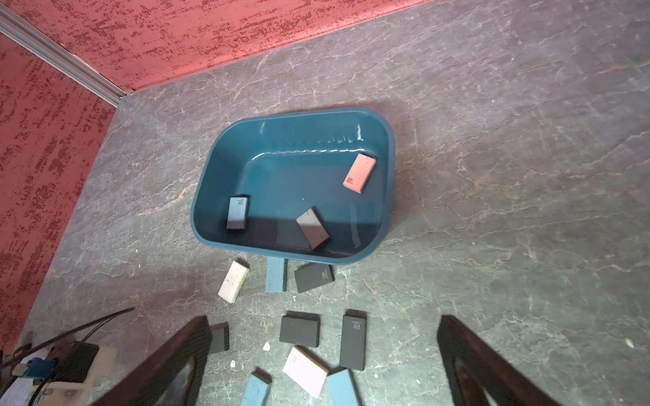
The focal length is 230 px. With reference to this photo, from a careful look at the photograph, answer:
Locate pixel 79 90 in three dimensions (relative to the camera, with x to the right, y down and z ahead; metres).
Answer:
(-0.605, -0.259, 0.560)

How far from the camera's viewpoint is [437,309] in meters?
0.236

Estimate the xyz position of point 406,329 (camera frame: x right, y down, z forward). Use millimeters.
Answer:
(83, 119, 239)

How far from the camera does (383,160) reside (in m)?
0.293

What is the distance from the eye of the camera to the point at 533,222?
23.4cm

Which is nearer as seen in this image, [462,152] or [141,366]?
[141,366]

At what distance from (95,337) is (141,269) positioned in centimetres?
11.3

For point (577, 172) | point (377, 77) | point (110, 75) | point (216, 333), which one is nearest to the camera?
point (577, 172)

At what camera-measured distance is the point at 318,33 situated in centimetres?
43.9

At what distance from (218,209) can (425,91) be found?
0.326 metres

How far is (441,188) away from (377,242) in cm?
11.8

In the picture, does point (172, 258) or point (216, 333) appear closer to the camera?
point (216, 333)

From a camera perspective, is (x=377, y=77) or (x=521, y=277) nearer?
(x=521, y=277)

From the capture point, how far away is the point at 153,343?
32.5 cm

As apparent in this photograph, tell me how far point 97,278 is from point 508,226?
614 millimetres

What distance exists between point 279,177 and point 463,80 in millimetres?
278

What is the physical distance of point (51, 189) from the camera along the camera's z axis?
51.0 cm

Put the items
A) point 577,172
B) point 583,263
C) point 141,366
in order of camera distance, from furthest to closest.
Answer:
point 577,172
point 583,263
point 141,366

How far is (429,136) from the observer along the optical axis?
296 millimetres

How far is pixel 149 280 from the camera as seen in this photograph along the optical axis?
14.36 inches

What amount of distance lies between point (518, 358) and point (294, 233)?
0.812 ft

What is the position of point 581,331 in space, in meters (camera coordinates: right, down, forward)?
(0.215, 0.101, 0.200)

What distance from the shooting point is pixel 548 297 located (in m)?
0.212
